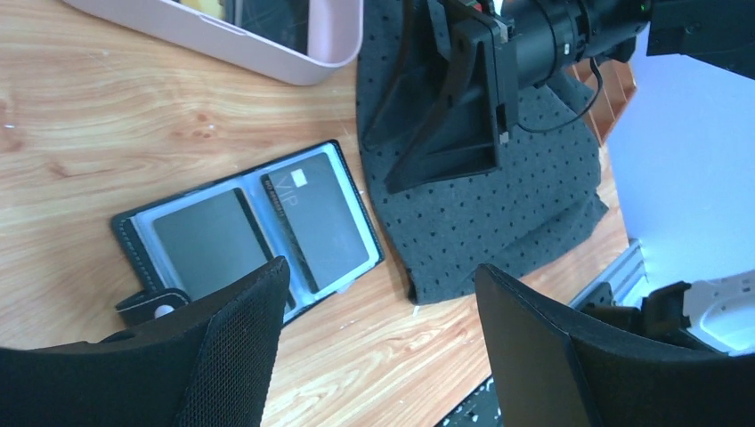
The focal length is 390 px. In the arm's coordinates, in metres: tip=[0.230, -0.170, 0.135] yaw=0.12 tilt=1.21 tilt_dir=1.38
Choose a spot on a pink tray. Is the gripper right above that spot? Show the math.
Pink tray: pixel (279, 62)
Spot straight below the gripper: (254, 278)
Gap right in the image ≈ -0.011 m (measured parallel to the ground, though from here the point appears right of the landing spot)
Gap up in the image ≈ 0.134 m
Image right, in the arm's axes = (cos(yaw), sin(yaw)) = (cos(0.12), sin(0.12)) = (0.993, 0.120)
Image up, in the arm's axes = (-sin(yaw), cos(yaw)) = (-0.120, 0.993)
Move = gap right · image right + gap up · image up = -0.011 · (0.993, 0.120) + 0.134 · (-0.120, 0.993) = (-0.027, 0.132) m
Target = tip + move = (0.230, -0.170) + (-0.027, 0.132) = (0.203, -0.038) m
Length of the move = √((-0.027)² + 0.132²) = 0.135 m
Lined up (within 0.02 m)? 0.135 ≥ 0.02, so no
